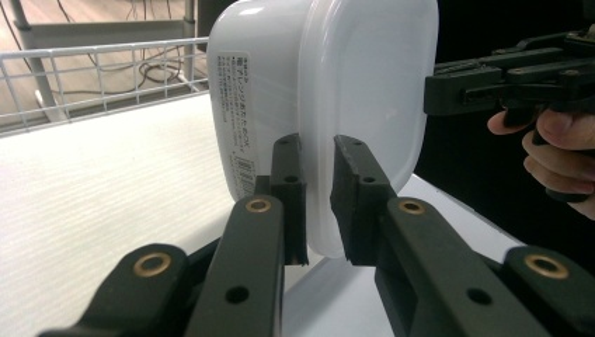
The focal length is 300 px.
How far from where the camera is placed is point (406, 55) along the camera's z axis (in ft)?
0.578

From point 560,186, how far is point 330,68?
19.5 centimetres

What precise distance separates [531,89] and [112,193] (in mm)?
434

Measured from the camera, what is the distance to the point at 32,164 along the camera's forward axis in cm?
40.4

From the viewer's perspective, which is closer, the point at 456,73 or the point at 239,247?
the point at 239,247

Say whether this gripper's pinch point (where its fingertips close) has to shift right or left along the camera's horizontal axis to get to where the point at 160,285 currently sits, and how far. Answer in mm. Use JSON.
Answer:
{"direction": "left", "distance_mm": 34}

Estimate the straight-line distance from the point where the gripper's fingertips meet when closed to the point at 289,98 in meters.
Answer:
0.051

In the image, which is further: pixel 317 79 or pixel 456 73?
pixel 456 73

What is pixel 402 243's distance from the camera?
0.066 metres

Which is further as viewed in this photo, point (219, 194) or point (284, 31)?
point (219, 194)

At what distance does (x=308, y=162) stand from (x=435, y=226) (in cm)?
7.2

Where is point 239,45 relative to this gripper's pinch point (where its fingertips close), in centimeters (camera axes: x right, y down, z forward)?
(-4.0, -7.0, 4.4)

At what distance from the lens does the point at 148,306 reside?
0.049 metres

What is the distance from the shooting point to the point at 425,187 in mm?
595

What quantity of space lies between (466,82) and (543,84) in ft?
0.117

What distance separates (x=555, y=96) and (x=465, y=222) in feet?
1.458

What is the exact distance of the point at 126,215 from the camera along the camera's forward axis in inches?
14.36

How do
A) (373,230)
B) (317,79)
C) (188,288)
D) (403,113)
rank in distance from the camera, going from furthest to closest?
(403,113), (317,79), (373,230), (188,288)

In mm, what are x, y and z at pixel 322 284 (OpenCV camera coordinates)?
(33, 150, 389)

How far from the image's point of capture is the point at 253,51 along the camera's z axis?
15.0 cm

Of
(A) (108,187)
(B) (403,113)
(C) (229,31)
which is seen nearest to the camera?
(C) (229,31)

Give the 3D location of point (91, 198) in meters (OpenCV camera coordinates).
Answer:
(-0.256, 0.039, 0.378)

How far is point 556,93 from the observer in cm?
15.1

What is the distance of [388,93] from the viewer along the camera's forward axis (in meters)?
0.182

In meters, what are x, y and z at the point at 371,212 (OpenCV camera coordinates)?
(0.021, 0.012, 0.084)

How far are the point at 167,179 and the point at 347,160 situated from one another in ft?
1.269

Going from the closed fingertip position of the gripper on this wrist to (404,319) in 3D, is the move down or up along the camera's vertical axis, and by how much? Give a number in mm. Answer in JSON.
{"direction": "down", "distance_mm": 28}
